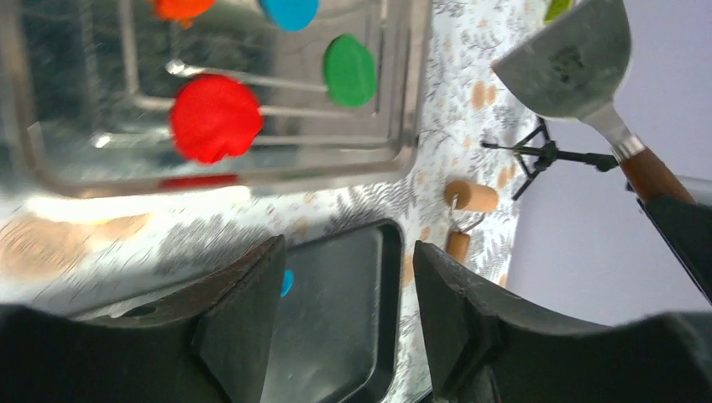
Tell the distance of the fingers tips to the brown wooden handle at pixel 653,180.
A) 394 mm
B) 1102 mm
C) 659 mm
D) 235 mm
D
